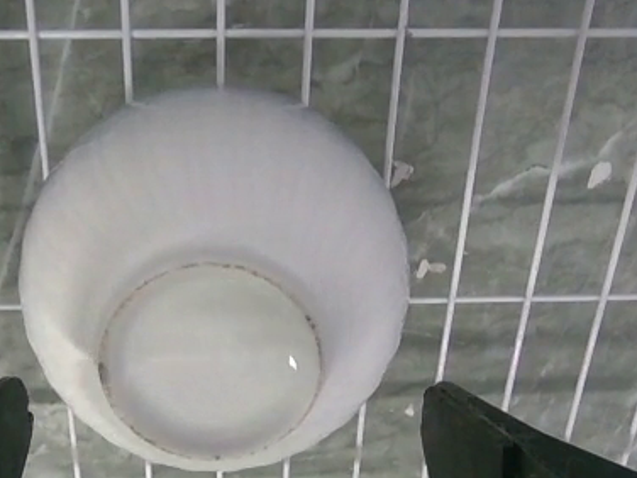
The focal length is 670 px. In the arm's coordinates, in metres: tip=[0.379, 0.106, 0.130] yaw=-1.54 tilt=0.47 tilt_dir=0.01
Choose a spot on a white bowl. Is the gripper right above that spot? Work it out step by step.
White bowl: at (212, 275)
Spot straight below the gripper: (236, 367)
Error right in the image ~ -0.005 m
Error up in the image ~ 0.022 m
Image right, in the arm's axes = (cos(yaw), sin(yaw)) = (cos(-1.54), sin(-1.54)) = (0.031, -1.000)
Image up, in the arm's axes = (-sin(yaw), cos(yaw)) = (1.000, 0.031)
Move = error right * image right + error up * image up = -0.005 * (0.031, -1.000) + 0.022 * (1.000, 0.031) = (0.022, 0.006) m
Target = tip + move = (0.379, 0.106) + (0.022, 0.006) = (0.401, 0.112) m
Length of the move = sqrt(0.022**2 + 0.006**2) = 0.023 m
Lined up (within 0.02 m)? 0.023 >= 0.02, so no
